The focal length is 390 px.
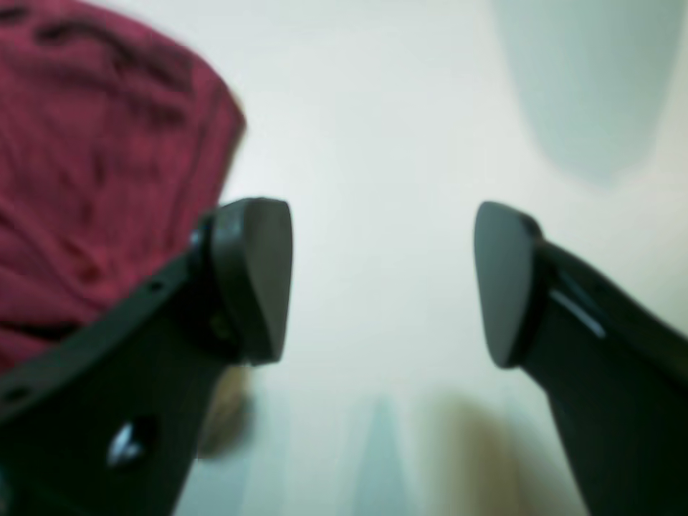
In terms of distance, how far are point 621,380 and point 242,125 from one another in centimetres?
20.9

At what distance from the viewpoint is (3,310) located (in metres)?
0.193

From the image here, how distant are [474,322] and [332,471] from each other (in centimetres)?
8.5

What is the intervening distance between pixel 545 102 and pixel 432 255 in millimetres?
120

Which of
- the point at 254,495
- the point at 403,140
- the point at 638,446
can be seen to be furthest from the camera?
the point at 403,140

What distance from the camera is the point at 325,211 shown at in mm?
196

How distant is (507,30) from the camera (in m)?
0.240

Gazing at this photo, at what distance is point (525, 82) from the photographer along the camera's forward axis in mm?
223

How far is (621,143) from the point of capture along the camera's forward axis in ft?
0.669

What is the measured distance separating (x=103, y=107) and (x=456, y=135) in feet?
0.622

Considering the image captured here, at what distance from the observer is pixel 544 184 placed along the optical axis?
197 mm

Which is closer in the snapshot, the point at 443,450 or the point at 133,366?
the point at 133,366

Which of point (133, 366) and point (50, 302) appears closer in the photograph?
point (133, 366)

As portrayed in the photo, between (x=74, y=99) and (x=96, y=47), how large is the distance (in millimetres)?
32

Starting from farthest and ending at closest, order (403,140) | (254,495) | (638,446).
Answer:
1. (403,140)
2. (254,495)
3. (638,446)

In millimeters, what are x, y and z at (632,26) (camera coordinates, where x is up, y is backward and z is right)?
(150, -234, 186)

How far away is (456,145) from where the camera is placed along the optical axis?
8.20 inches

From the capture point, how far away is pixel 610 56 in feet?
0.745

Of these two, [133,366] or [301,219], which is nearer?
[133,366]

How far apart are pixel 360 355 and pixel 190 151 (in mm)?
137

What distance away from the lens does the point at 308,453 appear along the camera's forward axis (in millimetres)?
158

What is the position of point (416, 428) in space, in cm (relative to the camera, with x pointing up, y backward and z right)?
(-7.0, -15.8, 3.0)

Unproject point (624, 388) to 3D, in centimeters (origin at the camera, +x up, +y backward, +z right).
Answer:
(-2.0, -5.7, 4.4)
